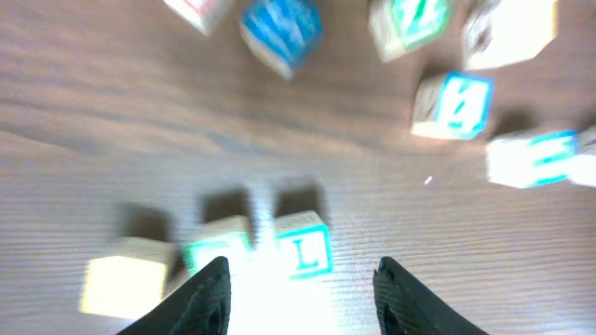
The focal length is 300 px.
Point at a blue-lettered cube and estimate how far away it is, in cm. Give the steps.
Location: (303, 238)
Opposite edges: (299, 213), (307, 278)
Size in pixels = √((307 − 299)² + (278 − 213)²) = 65 px
True size ≈ 3.4 cm
Distance from the camera = focal length × true size ÷ size in pixels = 300 × 3.4 ÷ 65 = 15.7 cm
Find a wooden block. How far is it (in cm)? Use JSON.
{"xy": [509, 28], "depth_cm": 16.0}
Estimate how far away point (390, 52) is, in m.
0.168
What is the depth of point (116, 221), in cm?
16.3
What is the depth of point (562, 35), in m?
0.182
